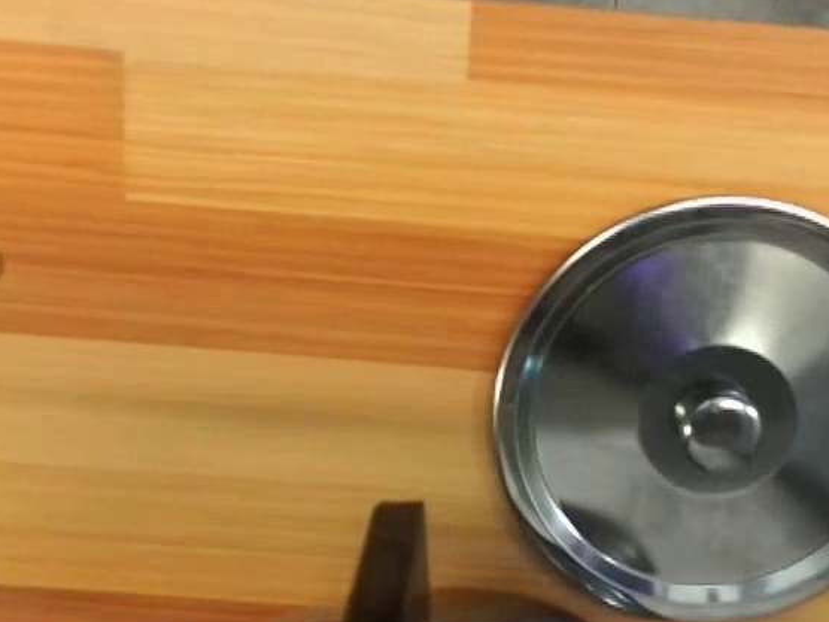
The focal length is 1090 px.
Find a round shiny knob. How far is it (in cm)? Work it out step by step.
Pixel: (717, 419)
Edge pixels: (683, 442), (761, 416)
Size in the image = √((761 - 683)² + (442 - 416)²) = 82 px
Actual size ≈ 1.8 cm
Distance from the camera = focal length · actual size / size in the image = 1090 · 1.8 / 82 = 23.9 cm
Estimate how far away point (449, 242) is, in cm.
23.3
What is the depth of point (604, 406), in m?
0.242
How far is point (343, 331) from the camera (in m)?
0.237
